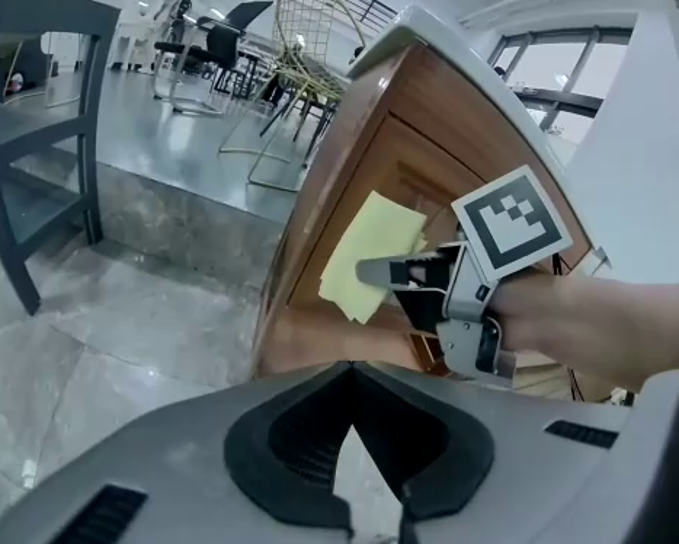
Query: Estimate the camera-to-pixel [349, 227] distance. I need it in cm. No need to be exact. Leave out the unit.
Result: 24
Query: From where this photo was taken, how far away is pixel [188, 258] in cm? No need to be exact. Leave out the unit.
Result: 69
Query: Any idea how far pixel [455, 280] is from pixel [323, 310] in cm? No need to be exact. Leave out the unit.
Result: 22
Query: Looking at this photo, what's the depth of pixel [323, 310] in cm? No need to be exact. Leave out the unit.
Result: 33
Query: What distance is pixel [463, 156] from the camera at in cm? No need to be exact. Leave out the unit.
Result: 20
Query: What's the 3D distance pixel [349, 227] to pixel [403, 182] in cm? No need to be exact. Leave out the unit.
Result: 8
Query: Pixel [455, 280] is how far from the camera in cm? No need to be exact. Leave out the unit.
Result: 14
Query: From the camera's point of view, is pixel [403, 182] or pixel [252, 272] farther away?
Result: pixel [252, 272]
